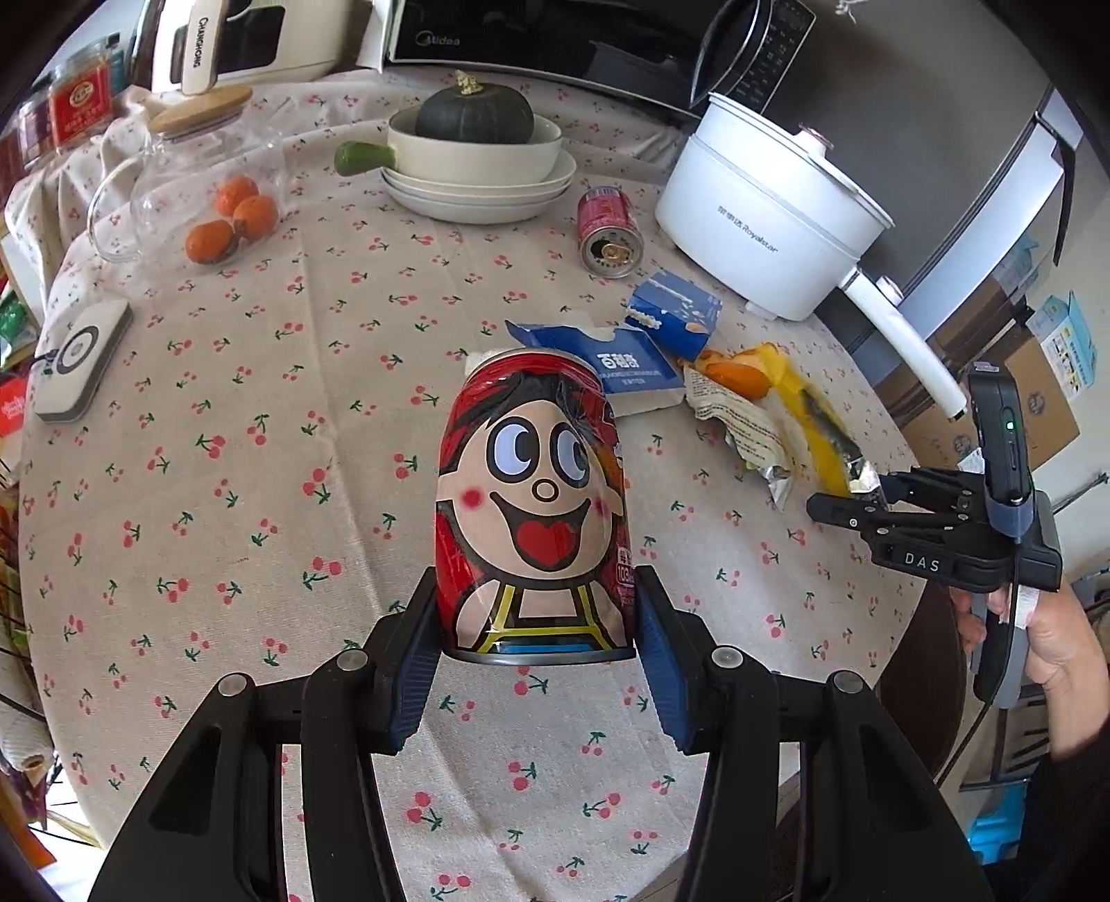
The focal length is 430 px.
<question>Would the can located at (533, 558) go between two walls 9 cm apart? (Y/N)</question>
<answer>Y</answer>
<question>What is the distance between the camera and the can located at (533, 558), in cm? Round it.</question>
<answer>9 cm</answer>
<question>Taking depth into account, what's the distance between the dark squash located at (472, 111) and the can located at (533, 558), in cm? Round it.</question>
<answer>33 cm</answer>
